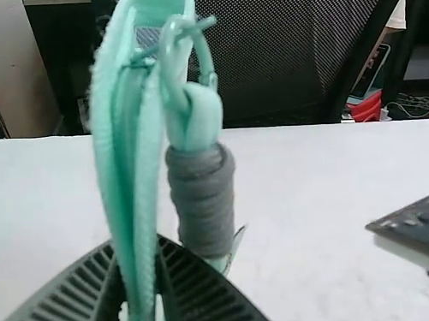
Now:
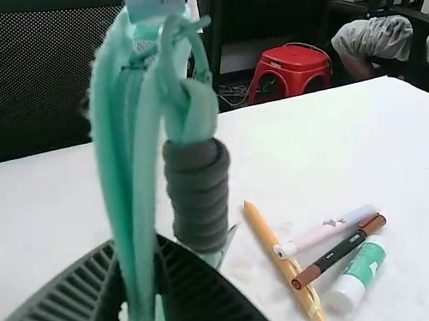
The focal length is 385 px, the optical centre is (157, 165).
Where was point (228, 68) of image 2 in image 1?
[415, 75]
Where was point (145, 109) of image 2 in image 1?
moved
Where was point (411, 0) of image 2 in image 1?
out of view
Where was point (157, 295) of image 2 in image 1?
moved
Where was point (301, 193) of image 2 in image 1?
out of view
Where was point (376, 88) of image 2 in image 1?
out of view
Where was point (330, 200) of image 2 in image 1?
out of view
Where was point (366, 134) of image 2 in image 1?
out of view
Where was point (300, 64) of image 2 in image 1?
out of view
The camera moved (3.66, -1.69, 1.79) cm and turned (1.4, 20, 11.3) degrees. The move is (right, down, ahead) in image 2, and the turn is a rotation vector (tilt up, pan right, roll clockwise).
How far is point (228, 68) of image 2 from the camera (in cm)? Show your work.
In image 1: (415, 75)
Lens distortion: small
Corrected for the turn = (415, 75) rotated by (-1.4, -20, -11.3) degrees = (234, 67)
Parallax in x = 234 − 228 = 6 px, too small to triangulate
Depth by eye ≈ 239.8 cm
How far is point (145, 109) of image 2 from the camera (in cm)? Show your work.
In image 1: it moved, so can't triangulate
Depth by eye ≈ 10.0 cm
